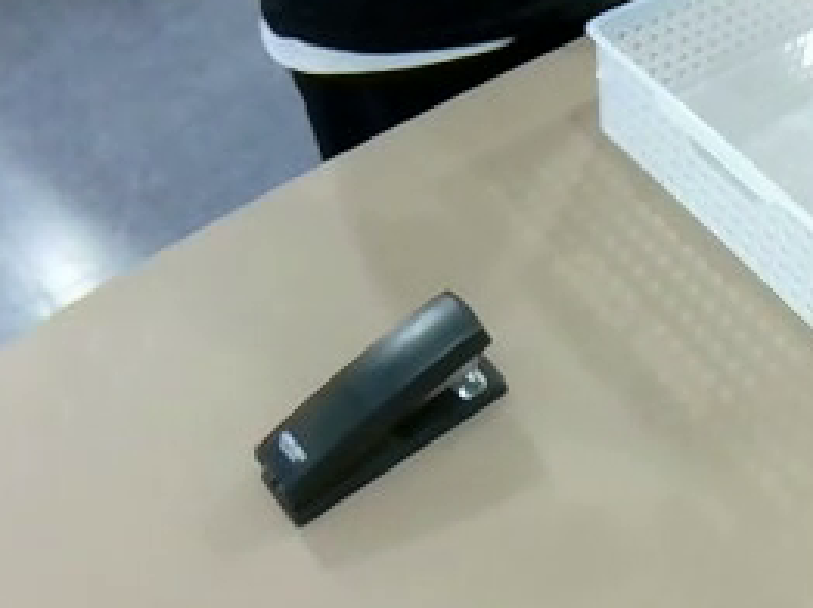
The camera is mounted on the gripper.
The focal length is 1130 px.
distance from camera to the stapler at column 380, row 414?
The depth is 0.476 metres.
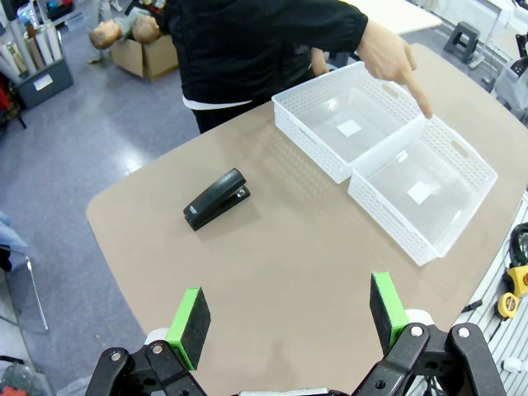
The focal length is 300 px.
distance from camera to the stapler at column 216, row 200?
The depth is 0.474 metres.
